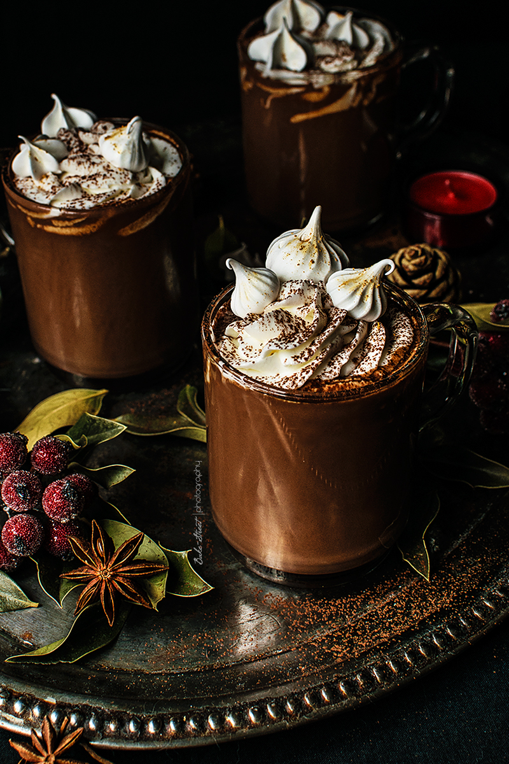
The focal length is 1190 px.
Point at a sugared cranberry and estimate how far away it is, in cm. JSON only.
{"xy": [62, 500], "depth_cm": 45.0}
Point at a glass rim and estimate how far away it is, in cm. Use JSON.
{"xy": [313, 395], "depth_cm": 39.5}
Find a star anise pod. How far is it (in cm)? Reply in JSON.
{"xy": [110, 570], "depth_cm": 44.3}
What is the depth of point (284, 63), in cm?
59.3
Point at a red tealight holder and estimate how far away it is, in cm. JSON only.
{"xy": [452, 209], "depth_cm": 63.1}
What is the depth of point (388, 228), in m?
0.652
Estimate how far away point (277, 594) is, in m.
0.457
